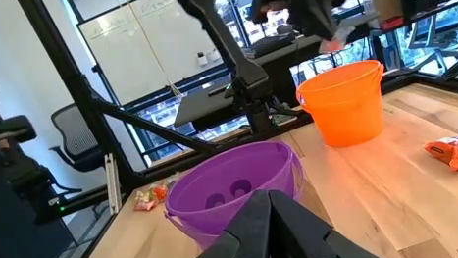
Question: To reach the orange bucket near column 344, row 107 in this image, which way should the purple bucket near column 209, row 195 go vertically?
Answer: up

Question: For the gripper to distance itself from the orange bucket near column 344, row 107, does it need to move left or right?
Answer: left

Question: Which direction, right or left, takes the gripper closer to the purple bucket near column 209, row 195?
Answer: left

